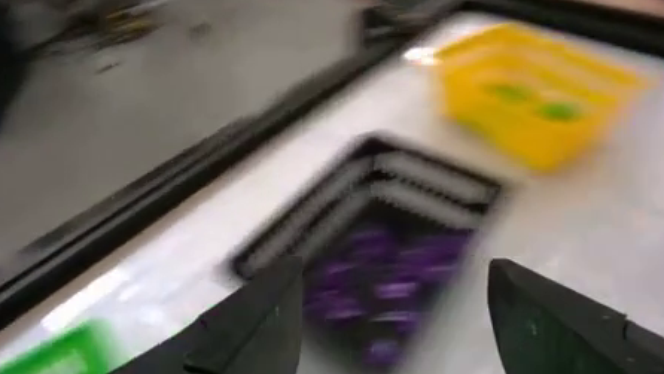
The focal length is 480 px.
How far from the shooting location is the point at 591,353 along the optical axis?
0.065 m

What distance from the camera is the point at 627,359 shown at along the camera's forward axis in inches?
2.39

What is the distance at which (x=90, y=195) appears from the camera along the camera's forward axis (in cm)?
171.5

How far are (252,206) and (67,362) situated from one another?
173 millimetres

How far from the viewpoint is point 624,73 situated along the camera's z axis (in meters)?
0.386

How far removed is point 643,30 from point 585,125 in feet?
0.933

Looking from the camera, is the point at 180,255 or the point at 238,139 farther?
the point at 238,139

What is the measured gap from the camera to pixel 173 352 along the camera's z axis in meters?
0.064

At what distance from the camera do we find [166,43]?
2.594 meters

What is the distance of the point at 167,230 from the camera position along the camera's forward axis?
0.368 meters

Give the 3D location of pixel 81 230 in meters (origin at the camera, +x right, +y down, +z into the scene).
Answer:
(-0.181, 0.031, 0.354)

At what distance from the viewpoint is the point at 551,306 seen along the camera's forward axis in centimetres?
7.8

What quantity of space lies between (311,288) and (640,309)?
0.207 metres

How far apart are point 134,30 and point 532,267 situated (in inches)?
113.00

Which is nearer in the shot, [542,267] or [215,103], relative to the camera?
[542,267]

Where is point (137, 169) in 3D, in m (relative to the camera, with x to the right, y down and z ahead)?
(-0.718, -0.066, 1.817)

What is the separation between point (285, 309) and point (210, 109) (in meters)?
2.099

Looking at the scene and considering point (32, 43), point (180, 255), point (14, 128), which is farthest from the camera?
point (32, 43)

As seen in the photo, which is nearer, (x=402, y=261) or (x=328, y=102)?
(x=402, y=261)

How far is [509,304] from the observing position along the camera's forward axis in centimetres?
9.1

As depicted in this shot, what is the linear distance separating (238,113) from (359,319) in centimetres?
183.7

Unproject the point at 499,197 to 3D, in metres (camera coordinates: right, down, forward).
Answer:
(0.105, 0.007, 0.299)

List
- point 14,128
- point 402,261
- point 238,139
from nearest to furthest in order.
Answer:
point 402,261
point 238,139
point 14,128
